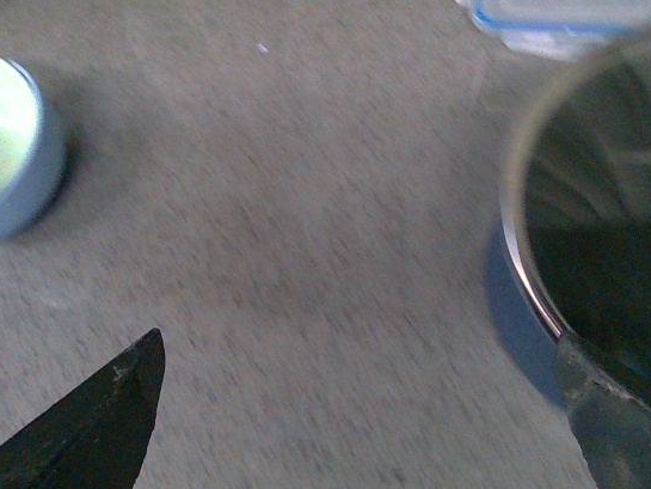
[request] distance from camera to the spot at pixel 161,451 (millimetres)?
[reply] 257 mm
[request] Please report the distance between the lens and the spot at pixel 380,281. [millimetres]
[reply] 273 mm
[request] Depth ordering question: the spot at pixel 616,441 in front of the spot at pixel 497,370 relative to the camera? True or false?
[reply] true
